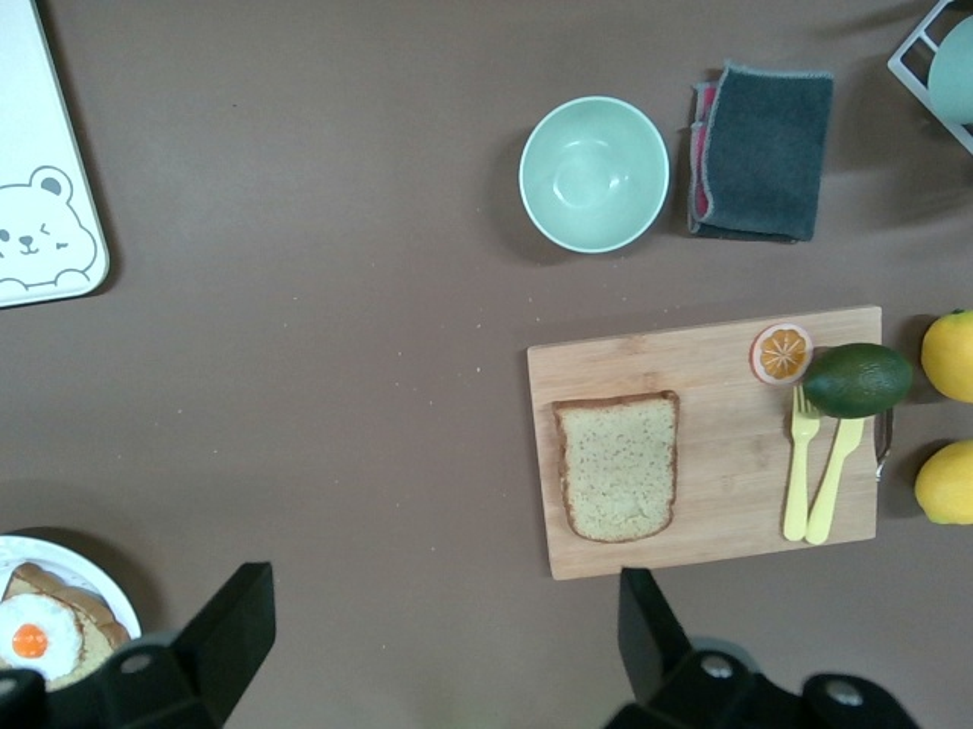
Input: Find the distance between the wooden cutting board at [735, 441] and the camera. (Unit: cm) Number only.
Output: 55.9
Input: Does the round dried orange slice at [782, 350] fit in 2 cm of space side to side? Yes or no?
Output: no
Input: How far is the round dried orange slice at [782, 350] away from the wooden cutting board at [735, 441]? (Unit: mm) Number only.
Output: 96
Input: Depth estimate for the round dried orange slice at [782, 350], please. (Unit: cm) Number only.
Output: 53.5
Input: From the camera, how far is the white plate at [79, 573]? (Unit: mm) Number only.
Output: 554
